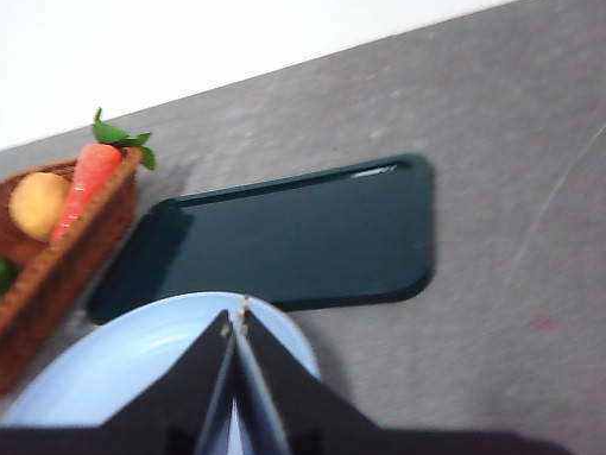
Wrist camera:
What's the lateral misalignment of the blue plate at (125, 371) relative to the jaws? From here, 0.074m to the left.
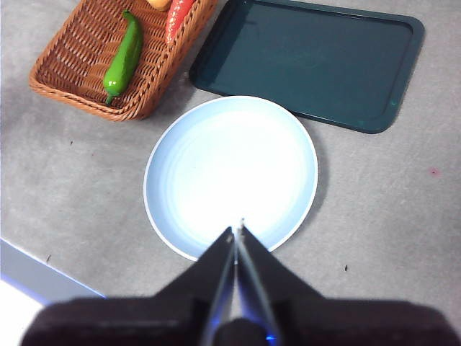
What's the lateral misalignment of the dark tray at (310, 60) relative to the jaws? From here, 0.093m to the right.
